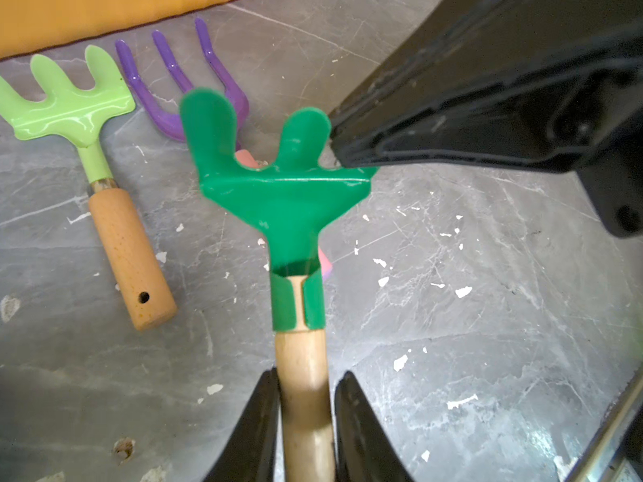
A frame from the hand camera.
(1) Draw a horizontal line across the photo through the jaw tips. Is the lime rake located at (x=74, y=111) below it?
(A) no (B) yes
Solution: (A)
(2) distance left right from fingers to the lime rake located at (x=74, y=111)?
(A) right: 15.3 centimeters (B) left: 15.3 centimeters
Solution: (B)
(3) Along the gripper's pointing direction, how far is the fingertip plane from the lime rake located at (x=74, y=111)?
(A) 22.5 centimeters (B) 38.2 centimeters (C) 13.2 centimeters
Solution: (C)
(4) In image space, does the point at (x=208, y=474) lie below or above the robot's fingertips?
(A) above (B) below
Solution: (B)
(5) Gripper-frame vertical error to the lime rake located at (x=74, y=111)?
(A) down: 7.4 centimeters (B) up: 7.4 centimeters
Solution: (B)
